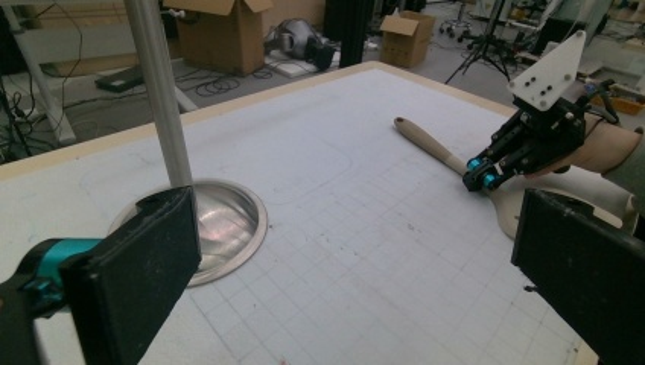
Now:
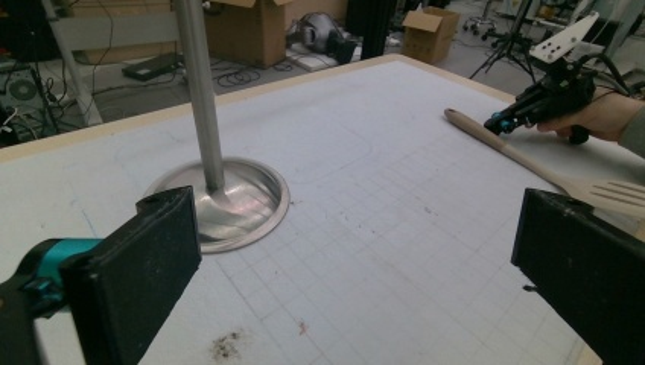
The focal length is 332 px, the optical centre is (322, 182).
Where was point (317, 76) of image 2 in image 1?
[295, 87]
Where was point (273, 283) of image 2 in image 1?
[251, 318]
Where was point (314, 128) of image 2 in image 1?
[292, 143]
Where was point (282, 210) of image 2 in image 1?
[260, 235]
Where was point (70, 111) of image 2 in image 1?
[40, 127]
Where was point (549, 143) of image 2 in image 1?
hidden
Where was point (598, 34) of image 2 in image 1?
[567, 34]
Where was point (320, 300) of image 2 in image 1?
[301, 334]
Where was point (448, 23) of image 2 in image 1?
[424, 27]
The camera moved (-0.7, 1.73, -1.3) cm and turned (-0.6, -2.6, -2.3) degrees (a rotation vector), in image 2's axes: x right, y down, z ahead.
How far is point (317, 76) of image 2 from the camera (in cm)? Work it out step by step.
Match in image 1: (295, 87)
Lens distortion: small
Corrected for the turn = (295, 87) rotated by (0.6, 2.6, 2.3) degrees = (314, 83)
Shift in y = 83 - 76 = 7 px, too small to triangulate
Estimated depth: about 64.3 cm
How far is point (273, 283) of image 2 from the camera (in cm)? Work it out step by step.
Match in image 1: (251, 318)
Lens distortion: small
Corrected for the turn = (251, 318) rotated by (0.6, 2.6, 2.3) degrees = (262, 310)
Shift in y = 310 - 283 = 27 px
Pixels from centre = 310 - 182 = 128 px
Depth = (focal length * move down - pixels from centre * move ahead) / shift = (332 * 1.73 - 128 * (-1.3)) / 27 = (574.36 - (-166.4)) / 27 = 740.76 / 27 = 27.4 cm
